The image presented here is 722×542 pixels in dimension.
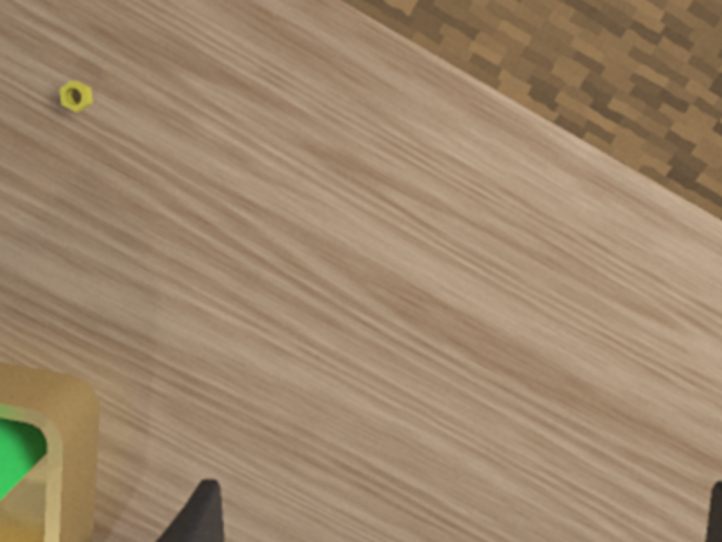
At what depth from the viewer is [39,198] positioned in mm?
281

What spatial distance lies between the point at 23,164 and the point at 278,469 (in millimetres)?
159

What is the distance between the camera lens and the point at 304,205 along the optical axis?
27.3 cm

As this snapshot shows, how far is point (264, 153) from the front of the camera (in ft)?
0.883

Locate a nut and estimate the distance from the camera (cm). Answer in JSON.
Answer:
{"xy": [70, 101], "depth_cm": 26.7}

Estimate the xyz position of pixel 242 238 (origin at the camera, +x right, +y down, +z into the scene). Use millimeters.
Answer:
(-46, -12, 278)

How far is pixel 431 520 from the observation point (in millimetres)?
303

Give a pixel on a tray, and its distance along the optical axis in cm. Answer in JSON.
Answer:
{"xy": [13, 534], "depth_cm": 31.8}

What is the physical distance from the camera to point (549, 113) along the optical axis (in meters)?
1.165

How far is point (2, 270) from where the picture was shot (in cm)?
28.9

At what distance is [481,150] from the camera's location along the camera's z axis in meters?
0.262

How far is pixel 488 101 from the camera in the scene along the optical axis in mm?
258

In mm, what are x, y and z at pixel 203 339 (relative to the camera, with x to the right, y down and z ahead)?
(-63, 28, 290)
